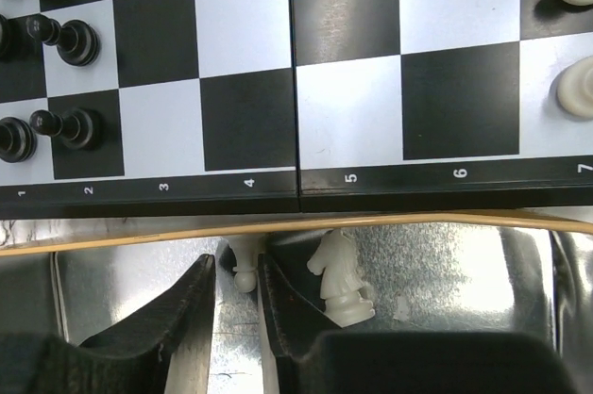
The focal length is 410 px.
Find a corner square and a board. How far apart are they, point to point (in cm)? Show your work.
Corner square: pixel (247, 100), depth: about 13.4 cm
Board: pixel (297, 95), depth: about 13.0 cm
Difference across the image: about 1.6 cm
Depth difference = 13.4 - 13.0 = 0.4 cm
Distance = sqrt(difference across the image^2 + depth difference^2) = sqrt(1.6^2 + 0.4^2) = 1.6 cm
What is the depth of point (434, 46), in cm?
11.8
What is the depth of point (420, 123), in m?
0.121
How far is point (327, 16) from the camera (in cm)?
12.5
